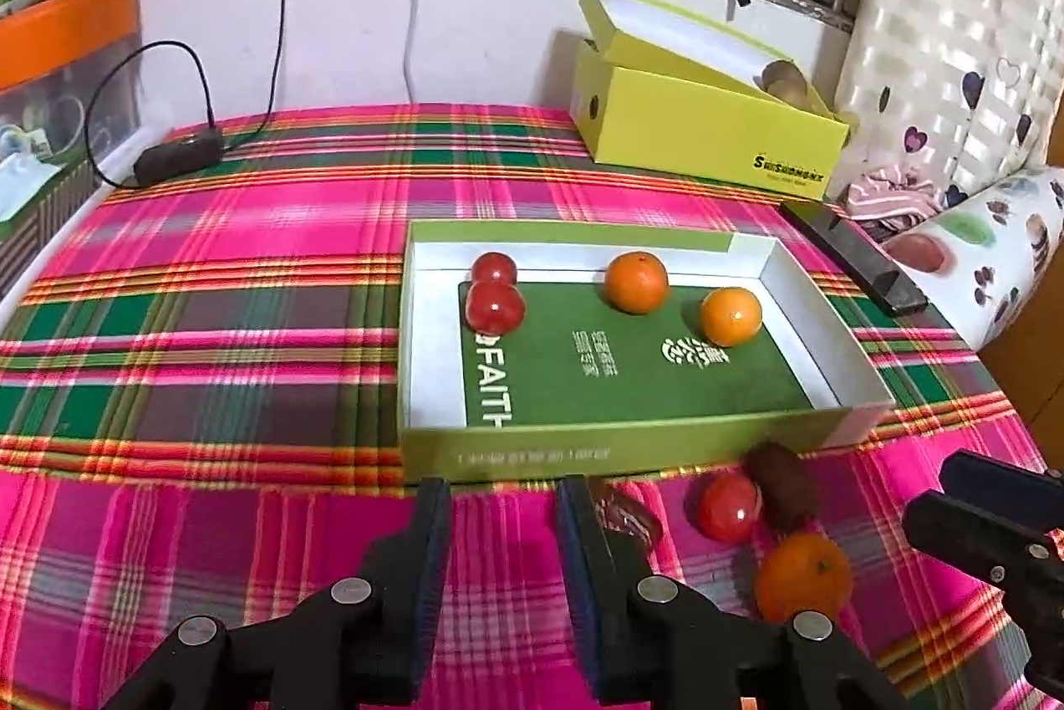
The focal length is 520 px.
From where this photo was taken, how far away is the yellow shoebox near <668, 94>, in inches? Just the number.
15.7
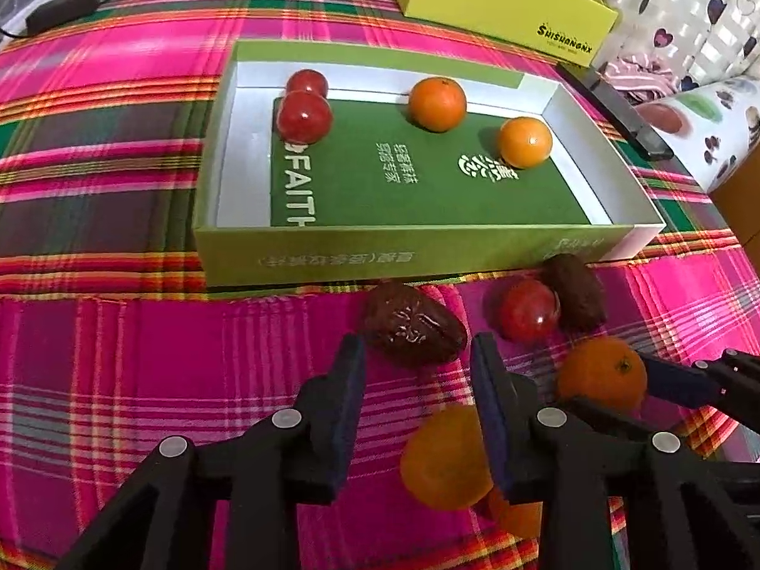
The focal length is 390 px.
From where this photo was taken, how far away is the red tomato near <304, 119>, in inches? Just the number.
7.3
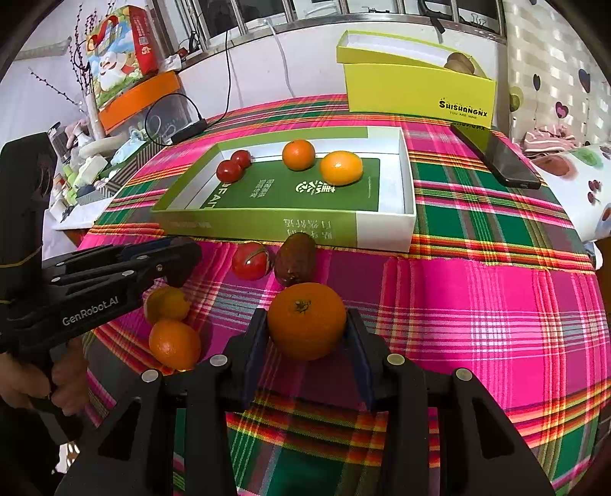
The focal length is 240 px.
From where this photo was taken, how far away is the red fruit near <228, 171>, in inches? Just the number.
9.9
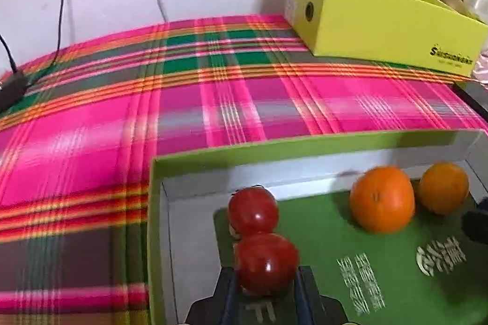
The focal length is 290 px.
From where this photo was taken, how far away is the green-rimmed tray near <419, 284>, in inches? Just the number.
5.5
